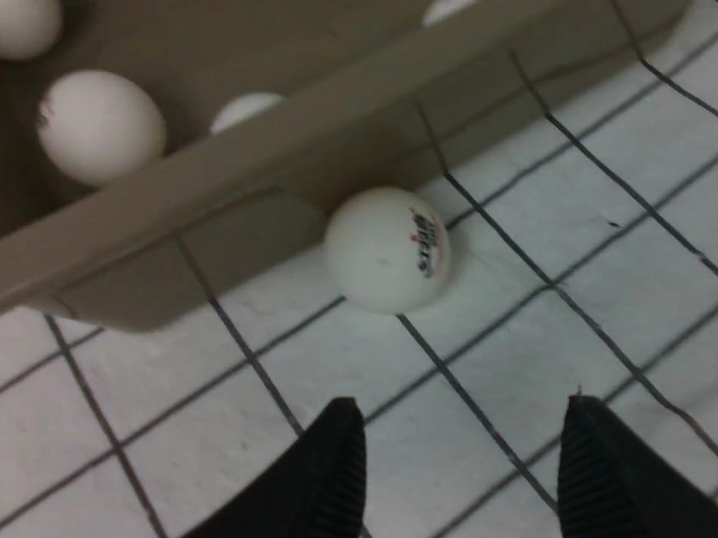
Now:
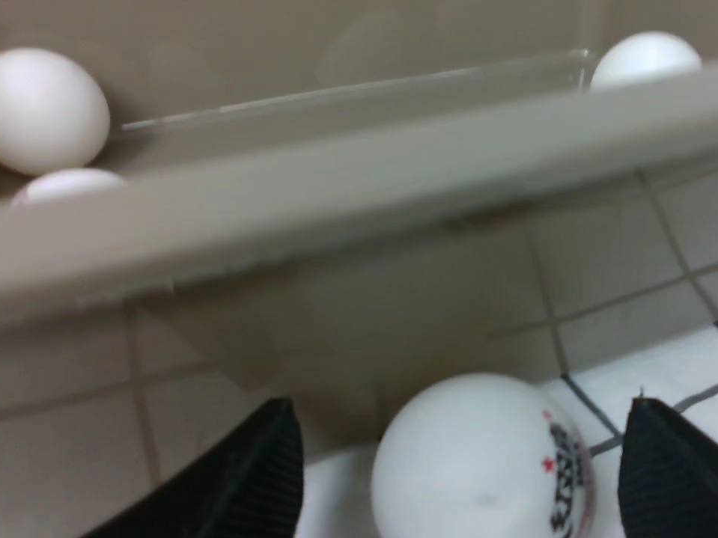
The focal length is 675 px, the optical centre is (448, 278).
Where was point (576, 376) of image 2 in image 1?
[452, 171]
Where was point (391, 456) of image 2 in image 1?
[330, 244]
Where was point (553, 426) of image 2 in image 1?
[416, 216]
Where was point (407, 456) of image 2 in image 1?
[339, 243]
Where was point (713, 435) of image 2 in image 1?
[533, 195]
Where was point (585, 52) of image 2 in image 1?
out of view
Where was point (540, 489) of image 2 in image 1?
[410, 252]
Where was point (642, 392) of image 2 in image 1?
[490, 173]
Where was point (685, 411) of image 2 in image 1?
[517, 182]
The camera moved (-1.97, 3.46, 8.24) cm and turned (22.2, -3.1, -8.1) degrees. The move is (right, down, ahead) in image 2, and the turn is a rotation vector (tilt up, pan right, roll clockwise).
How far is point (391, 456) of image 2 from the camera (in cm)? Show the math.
Match in image 1: (330, 244)
Lens distortion: small
Without the rotation = (330, 244) rotated by (-22.2, 3.1, 8.1) degrees = (349, 498)
Parallax in x = 349 - 391 = -42 px
Pixels from centre = 349 - 448 = -99 px
Depth = (focal length * move right - pixels from centre * move ahead) / parallax = (675 * (-1.97) - (-99) * 8.24) / (-42) = (-1329.75 - (-815.76)) / (-42) = -513.99 / (-42) = 12.2 cm
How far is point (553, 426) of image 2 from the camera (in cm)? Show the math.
Match in image 1: (416, 216)
Lens distortion: small
Without the rotation = (416, 216) rotated by (-22.2, 3.1, 8.1) degrees = (443, 481)
Parallax in x = 443 - 553 = -110 px
Pixels from centre = 443 - 448 = -5 px
Depth = (focal length * move right - pixels from centre * move ahead) / parallax = (675 * (-1.97) - (-5) * 8.24) / (-110) = (-1329.75 - (-41.2)) / (-110) = -1288.55 / (-110) = 11.7 cm
